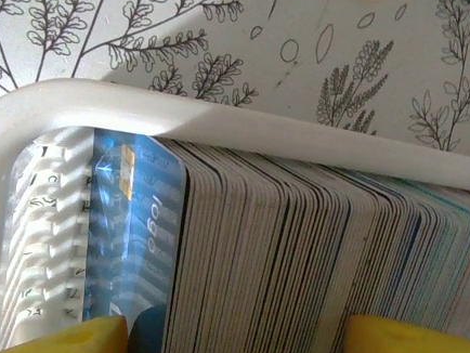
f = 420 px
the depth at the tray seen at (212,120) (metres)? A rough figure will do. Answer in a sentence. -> It's roughly 0.08 metres from the lens.
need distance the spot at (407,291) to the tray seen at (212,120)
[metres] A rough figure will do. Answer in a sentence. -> It's about 0.06 metres.
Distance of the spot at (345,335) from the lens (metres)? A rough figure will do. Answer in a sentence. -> It's 0.09 metres away.
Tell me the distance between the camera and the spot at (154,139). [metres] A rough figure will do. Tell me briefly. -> Depth: 0.08 metres.
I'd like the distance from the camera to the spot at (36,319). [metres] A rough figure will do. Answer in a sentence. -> It's roughly 0.13 metres from the lens.
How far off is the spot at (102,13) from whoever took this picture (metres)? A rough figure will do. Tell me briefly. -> Maybe 0.10 metres.
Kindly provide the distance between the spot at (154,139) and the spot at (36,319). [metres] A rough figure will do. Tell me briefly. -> ~0.08 metres
